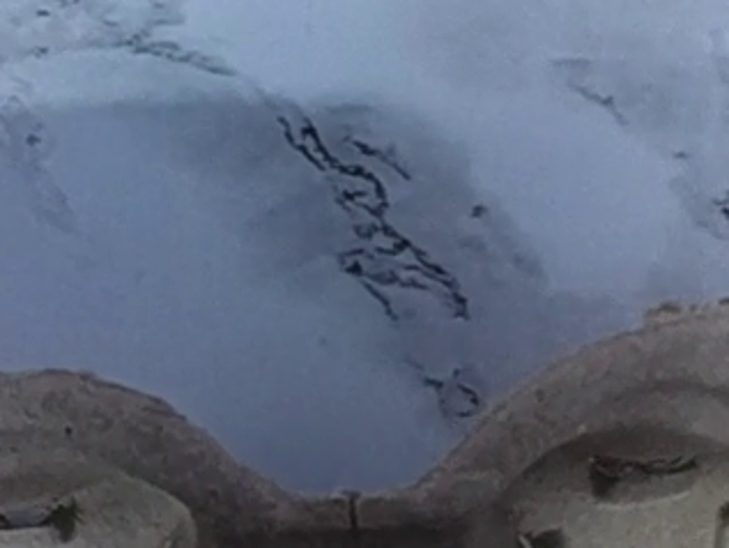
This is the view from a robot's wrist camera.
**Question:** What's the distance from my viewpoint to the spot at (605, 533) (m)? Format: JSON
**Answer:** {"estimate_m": 0.109}

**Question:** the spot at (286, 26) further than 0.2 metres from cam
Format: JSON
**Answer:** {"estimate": false}

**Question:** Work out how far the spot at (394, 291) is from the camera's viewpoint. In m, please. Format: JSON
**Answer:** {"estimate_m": 0.128}

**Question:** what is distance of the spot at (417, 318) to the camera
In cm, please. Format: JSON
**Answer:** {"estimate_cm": 12.8}

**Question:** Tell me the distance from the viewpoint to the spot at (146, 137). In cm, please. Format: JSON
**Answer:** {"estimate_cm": 12.2}

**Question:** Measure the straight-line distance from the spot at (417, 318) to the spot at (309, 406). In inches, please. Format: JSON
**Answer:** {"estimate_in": 0.9}

